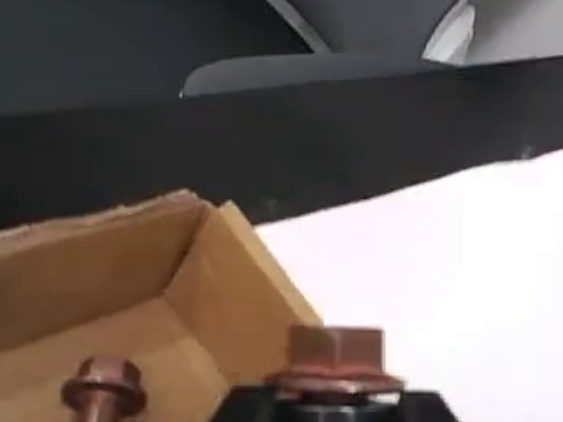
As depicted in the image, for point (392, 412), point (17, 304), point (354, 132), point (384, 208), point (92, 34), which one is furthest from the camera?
point (92, 34)

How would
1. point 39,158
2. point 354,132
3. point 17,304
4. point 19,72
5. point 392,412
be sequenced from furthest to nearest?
point 19,72 → point 354,132 → point 39,158 → point 17,304 → point 392,412

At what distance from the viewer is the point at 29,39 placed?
2.470 feet

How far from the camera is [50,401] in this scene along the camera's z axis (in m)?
0.21

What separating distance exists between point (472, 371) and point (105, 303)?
0.12 m

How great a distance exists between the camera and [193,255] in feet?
0.75

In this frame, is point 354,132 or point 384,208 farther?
point 354,132

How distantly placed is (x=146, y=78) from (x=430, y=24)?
0.881 ft

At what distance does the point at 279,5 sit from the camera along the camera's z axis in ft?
3.06

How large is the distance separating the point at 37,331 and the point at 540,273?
0.629ft

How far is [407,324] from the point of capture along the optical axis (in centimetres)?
27.5

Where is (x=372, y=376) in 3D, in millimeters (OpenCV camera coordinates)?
(13, 23, 112)

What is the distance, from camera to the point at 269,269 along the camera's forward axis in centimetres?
21.3

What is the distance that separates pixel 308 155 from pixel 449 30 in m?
0.41

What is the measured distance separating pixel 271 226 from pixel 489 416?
9.6 centimetres

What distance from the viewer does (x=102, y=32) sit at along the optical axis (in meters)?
0.79

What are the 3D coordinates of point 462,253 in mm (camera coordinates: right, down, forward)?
(69, 16, 308)

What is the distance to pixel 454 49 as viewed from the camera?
2.238 feet

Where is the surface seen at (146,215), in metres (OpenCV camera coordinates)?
(-0.035, 0.001, 0.217)

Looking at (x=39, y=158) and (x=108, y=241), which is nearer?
(x=108, y=241)

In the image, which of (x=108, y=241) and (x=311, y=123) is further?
(x=311, y=123)

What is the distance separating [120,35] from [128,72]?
2.12 inches

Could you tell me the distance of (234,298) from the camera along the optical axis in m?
0.22
